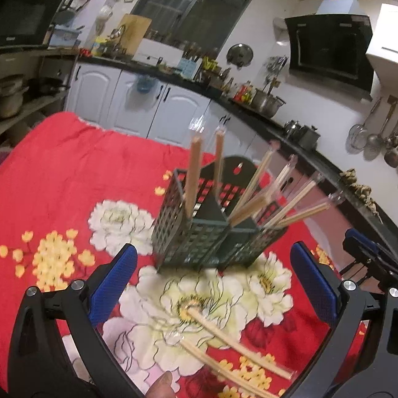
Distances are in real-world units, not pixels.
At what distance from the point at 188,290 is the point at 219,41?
236.2cm

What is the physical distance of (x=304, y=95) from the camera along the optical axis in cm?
123.2

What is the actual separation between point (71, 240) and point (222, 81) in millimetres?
2116

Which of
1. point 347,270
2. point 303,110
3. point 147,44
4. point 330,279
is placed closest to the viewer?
point 330,279

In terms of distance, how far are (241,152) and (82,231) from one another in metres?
0.929

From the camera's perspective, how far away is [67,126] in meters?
0.392

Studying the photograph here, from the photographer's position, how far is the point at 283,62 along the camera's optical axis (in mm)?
1449

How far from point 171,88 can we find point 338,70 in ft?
4.321

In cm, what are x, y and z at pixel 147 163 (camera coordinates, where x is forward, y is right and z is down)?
(43.5, -12.3, -8.5)

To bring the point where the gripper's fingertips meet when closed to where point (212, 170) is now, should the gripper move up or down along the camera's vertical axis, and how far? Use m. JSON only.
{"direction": "up", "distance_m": 0.069}

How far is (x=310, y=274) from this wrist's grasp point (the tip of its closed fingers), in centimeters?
7.2

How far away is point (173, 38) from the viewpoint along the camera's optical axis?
149.5 centimetres

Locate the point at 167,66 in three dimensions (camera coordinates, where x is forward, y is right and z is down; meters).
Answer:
(1.559, -0.346, -1.349)

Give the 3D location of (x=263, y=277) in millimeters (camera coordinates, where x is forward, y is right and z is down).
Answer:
(308, 116, 143)

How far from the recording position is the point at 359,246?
144mm

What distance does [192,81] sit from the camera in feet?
5.609

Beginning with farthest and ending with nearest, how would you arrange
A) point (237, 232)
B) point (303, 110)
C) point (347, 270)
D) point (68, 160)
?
point (303, 110)
point (347, 270)
point (68, 160)
point (237, 232)

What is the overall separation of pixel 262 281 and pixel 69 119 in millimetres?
621

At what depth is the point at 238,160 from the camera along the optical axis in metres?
0.250

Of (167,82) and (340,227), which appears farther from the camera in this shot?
(167,82)

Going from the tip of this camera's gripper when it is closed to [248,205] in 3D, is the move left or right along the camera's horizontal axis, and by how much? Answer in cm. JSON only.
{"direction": "right", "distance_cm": 3.9}

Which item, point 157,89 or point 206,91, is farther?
point 206,91

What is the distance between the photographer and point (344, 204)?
43.0cm

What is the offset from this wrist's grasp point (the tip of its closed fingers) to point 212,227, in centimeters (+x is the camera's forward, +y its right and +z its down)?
(8.3, 0.7, 0.1)

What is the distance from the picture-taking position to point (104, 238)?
24.1cm

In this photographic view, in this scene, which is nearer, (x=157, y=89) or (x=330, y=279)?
(x=330, y=279)

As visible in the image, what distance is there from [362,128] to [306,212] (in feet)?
3.480
